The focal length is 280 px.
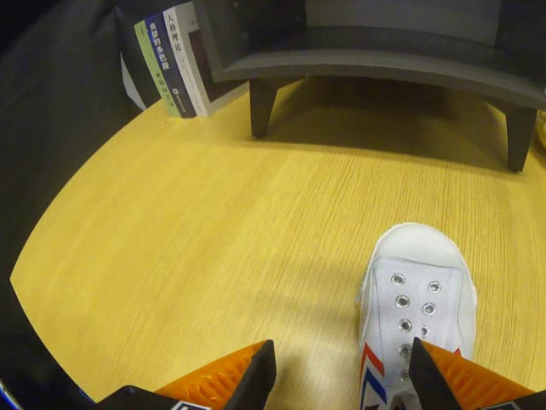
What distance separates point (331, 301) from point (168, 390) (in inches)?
5.85

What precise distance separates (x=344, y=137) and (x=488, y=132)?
21.1 cm

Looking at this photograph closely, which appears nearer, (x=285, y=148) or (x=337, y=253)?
(x=337, y=253)

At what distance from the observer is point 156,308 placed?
22.8 centimetres

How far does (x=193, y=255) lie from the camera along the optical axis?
0.258m

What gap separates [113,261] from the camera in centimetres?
28.2

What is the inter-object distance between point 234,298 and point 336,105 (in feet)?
1.122

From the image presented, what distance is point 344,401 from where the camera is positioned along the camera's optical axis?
0.476 ft

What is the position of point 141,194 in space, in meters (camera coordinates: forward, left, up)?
(0.348, 0.180, 0.021)

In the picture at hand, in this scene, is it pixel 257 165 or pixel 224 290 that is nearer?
pixel 224 290

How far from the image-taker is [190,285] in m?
0.236

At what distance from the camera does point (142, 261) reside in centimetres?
27.0

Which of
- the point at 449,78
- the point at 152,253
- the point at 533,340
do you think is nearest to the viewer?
the point at 533,340

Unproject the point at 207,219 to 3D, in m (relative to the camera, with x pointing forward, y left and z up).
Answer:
(0.283, 0.068, -0.016)

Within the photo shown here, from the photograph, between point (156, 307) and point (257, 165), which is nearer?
point (156, 307)

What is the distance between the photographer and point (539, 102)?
15.2 centimetres

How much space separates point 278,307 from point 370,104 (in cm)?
35.3

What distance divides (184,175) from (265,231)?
15.9 cm

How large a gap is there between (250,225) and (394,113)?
275 millimetres

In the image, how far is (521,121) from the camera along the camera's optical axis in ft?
0.654

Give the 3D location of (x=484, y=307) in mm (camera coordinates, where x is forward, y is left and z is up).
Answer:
(157, -163, -91)

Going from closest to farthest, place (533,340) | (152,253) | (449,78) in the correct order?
(533,340) → (449,78) → (152,253)

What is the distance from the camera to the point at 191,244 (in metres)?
0.267
